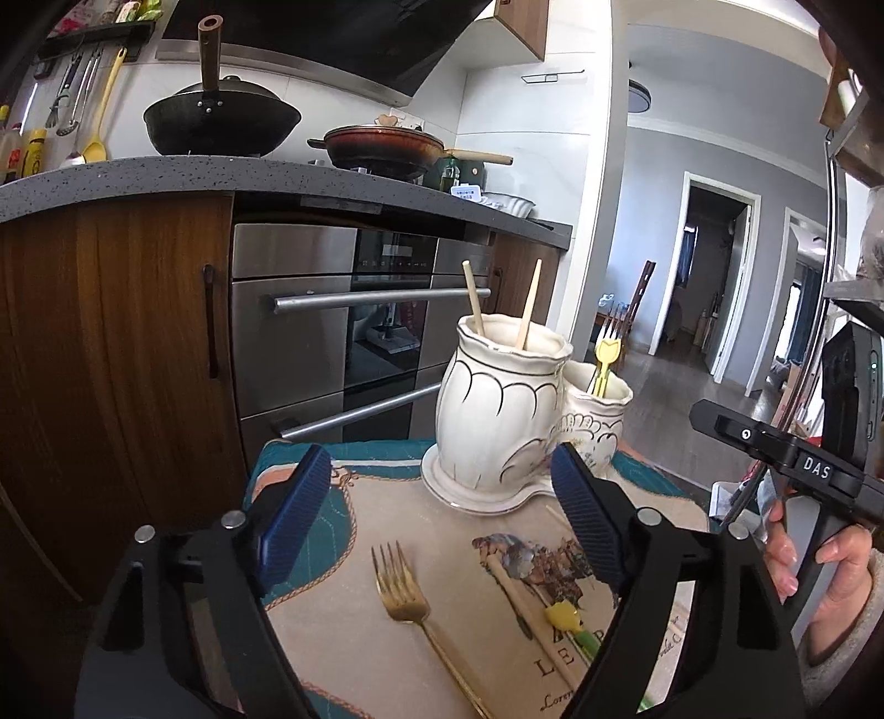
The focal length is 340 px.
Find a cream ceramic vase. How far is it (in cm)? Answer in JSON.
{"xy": [498, 405], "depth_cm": 21.8}
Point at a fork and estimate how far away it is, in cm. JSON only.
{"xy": [403, 600], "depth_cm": 18.3}
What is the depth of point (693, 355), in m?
3.568
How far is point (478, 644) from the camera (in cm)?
15.6
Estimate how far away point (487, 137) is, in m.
1.181
